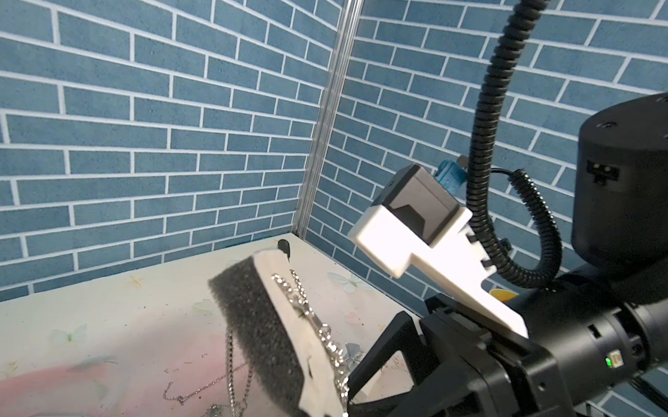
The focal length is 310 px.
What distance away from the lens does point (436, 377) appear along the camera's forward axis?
0.145 metres

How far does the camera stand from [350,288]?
730 mm

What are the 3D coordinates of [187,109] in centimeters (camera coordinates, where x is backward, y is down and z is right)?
(-57.0, -16.5, -26.9)

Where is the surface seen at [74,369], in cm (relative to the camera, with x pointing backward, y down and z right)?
(-35.8, 19.1, -33.3)

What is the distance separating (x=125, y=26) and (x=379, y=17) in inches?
21.39

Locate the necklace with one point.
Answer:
[321, 329]

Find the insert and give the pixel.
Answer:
[260,330]

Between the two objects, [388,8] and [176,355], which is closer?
[176,355]

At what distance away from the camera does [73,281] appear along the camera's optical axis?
509mm

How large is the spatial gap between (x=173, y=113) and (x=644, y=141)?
1.963 feet

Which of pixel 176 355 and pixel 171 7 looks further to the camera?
pixel 171 7

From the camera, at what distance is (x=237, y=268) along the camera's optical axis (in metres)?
0.105

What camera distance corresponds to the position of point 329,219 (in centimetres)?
91.0

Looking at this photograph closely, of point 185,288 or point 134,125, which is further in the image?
point 185,288

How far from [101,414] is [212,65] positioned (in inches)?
20.92

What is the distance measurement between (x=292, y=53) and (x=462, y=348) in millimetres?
703

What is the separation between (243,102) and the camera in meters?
0.660

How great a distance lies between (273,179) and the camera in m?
0.814

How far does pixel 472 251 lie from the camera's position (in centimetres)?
14.0
